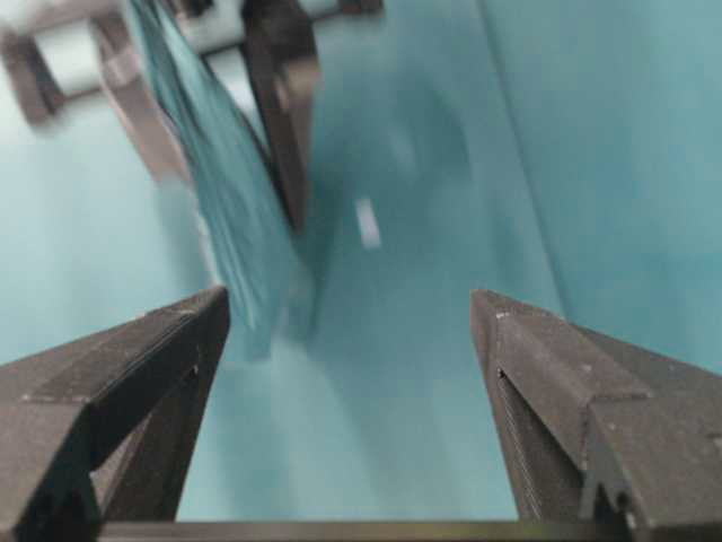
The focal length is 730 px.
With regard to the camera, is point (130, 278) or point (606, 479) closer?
point (606, 479)

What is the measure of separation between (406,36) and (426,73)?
23mm

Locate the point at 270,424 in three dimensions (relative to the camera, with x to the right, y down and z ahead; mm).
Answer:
(-43, 71, 368)

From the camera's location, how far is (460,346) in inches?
14.71

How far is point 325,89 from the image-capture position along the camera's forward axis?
0.39 metres

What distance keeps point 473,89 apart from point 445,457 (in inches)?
7.56

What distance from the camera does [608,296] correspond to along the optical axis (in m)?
0.38

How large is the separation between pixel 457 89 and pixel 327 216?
0.10 metres

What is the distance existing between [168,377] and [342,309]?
0.837 ft

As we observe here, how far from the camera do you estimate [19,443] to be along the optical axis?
0.08 meters

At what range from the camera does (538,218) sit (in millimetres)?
382

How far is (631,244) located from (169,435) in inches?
12.29

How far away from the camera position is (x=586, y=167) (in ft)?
1.26

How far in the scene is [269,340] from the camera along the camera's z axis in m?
0.22

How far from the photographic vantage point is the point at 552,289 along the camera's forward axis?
37.8 centimetres

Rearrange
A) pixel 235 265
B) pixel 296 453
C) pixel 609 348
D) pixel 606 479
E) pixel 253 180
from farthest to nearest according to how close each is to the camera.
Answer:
pixel 296 453 > pixel 253 180 > pixel 235 265 > pixel 609 348 > pixel 606 479

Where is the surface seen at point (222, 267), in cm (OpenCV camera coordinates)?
(-3.7, -0.4, 20.4)

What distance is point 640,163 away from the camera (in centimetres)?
38.6

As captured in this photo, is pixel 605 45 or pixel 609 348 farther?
pixel 605 45

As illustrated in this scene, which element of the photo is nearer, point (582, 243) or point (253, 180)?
point (253, 180)

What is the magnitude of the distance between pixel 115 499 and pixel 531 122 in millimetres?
323

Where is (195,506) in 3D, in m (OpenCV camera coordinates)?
(-0.079, 0.111, 0.362)

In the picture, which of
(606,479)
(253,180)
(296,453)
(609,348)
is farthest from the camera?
(296,453)
